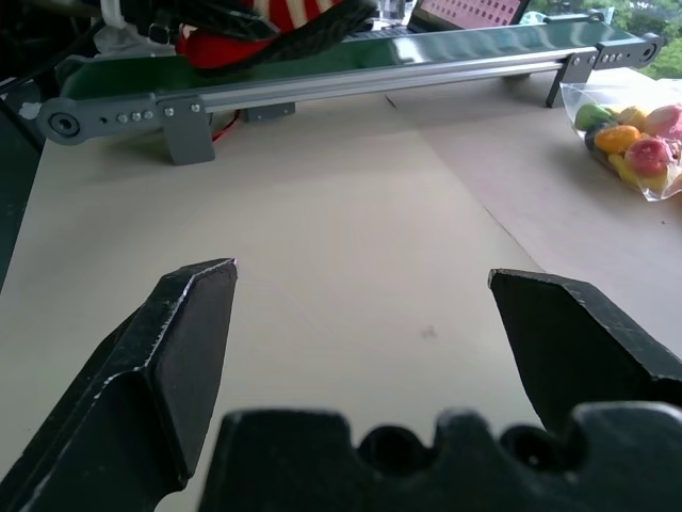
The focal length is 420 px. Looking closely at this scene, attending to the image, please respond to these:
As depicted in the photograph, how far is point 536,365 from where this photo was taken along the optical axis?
8.6 centimetres

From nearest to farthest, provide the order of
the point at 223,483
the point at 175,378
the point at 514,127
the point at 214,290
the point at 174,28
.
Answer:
the point at 223,483 < the point at 175,378 < the point at 214,290 < the point at 174,28 < the point at 514,127

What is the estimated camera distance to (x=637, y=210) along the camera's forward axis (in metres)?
0.377

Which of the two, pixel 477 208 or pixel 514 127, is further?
pixel 514 127

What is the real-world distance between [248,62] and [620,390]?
34.8 cm

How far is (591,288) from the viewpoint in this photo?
7.7 centimetres

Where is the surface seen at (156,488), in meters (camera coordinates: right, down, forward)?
(-0.028, 0.037, 0.066)

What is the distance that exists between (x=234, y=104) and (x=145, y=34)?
0.084m

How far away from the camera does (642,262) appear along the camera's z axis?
32.9 cm

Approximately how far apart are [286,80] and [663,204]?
0.362 meters

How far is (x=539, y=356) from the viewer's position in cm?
8.5

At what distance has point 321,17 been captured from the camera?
30.4cm

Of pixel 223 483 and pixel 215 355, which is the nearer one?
pixel 223 483

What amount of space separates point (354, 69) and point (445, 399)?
30.6 cm

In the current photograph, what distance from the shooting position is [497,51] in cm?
45.1

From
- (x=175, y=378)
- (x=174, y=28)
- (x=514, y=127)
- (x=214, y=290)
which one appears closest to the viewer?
(x=175, y=378)

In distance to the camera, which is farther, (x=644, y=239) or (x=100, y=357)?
(x=644, y=239)

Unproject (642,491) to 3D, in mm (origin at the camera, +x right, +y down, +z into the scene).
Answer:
(31, 24, 42)

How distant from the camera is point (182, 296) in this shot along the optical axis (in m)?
0.073

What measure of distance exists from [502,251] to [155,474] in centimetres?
31.8

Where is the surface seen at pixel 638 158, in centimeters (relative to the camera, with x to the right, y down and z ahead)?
(27.4, -8.6, 38.0)

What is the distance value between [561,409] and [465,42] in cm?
47.8

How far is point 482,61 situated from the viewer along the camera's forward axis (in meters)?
0.436
